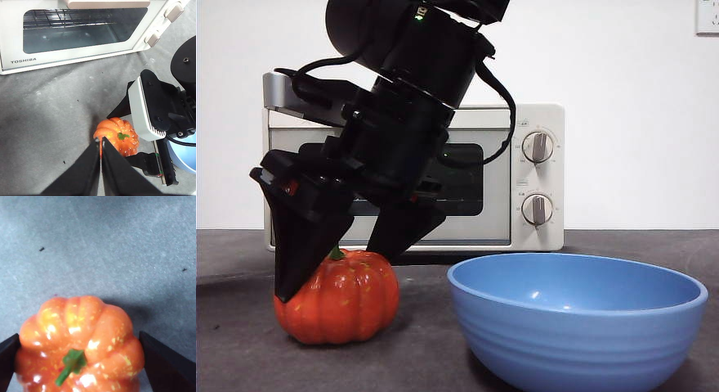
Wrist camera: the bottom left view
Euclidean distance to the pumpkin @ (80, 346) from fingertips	0.03 metres
